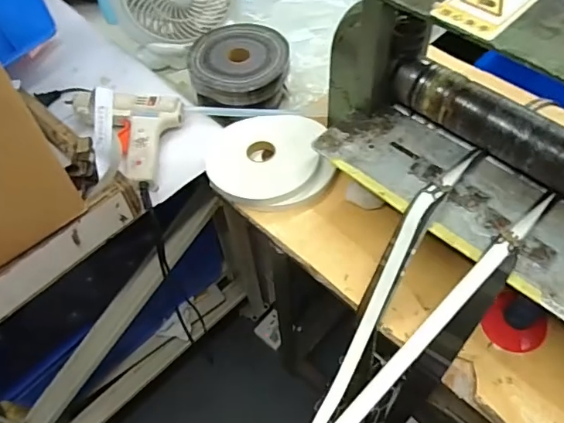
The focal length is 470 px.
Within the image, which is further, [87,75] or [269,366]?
[269,366]

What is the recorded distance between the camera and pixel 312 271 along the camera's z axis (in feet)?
1.874

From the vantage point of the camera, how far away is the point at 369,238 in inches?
23.36

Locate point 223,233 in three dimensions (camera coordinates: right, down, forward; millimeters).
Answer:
(-125, 50, 1011)

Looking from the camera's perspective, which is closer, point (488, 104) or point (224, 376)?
point (488, 104)

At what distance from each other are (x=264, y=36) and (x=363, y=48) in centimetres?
30.1

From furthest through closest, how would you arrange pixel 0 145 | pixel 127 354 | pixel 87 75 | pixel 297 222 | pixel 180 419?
pixel 180 419 → pixel 127 354 → pixel 87 75 → pixel 297 222 → pixel 0 145

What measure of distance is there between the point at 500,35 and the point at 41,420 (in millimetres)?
974

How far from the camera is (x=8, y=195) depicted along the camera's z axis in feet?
1.655

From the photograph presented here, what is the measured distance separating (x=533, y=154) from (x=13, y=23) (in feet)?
2.331

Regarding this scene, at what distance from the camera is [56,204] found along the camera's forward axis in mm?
552

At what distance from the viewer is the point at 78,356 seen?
0.877 metres

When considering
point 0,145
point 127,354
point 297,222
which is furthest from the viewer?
point 127,354

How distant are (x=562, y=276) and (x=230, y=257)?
743 millimetres

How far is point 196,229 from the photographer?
83.4cm

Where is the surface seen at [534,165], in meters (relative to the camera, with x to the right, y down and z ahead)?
(0.261, -0.047, 0.484)

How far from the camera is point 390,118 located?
0.587m

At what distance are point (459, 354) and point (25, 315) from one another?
86.1 cm

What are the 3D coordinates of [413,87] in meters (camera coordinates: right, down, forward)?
(0.153, -0.142, 0.550)

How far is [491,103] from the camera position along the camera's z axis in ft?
1.645

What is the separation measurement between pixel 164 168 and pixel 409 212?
36.9 centimetres

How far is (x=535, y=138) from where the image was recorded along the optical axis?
47.7 centimetres

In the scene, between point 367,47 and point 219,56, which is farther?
point 219,56
